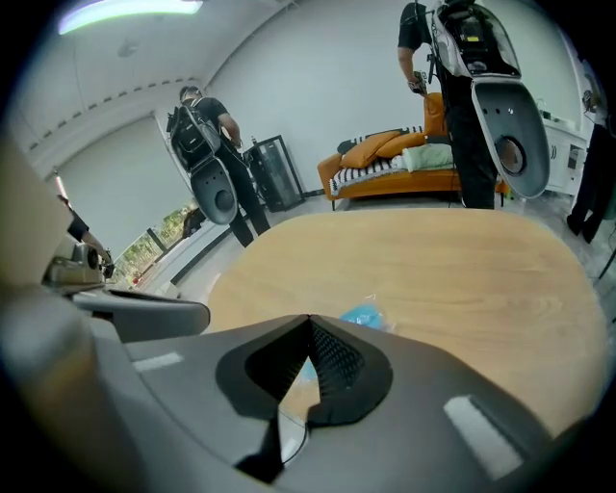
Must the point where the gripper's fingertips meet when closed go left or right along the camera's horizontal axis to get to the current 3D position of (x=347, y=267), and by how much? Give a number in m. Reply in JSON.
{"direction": "right", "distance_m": 0.079}

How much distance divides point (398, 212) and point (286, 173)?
1922 millimetres

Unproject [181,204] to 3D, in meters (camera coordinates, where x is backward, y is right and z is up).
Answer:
(-1.796, -2.070, 0.604)

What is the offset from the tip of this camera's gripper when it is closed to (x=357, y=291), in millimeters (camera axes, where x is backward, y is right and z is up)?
(-131, 84, -31)

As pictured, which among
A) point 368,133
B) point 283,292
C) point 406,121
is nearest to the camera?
point 283,292

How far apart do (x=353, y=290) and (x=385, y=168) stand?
3.781ft

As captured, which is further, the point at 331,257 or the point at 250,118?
the point at 250,118

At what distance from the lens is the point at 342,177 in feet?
4.065

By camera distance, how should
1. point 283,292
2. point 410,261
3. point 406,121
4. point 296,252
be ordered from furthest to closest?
point 406,121 → point 296,252 → point 283,292 → point 410,261

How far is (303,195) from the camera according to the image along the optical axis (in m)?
2.164

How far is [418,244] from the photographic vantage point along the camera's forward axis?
26.1cm

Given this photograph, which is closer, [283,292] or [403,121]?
[283,292]

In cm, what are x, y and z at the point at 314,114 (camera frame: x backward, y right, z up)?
(-142.9, 1.9, 156.7)

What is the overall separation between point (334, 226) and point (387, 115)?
1.637 m

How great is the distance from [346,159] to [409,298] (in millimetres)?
1372

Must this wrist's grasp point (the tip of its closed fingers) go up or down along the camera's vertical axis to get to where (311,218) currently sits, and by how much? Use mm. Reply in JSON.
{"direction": "up", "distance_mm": 144}

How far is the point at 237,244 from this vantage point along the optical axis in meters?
1.815

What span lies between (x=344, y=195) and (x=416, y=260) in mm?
1181

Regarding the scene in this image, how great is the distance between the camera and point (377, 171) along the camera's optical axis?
1.049 meters

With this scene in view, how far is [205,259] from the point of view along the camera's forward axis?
6.044ft

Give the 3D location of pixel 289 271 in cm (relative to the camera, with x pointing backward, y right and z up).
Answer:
(-34.3, -5.6, -6.8)

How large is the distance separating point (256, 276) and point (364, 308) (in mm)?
282

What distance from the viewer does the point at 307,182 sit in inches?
84.05

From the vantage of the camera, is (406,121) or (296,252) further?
(406,121)

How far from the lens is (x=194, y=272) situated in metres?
1.628

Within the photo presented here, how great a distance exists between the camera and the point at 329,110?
1337 millimetres

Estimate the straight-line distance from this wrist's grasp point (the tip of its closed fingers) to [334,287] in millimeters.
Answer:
165
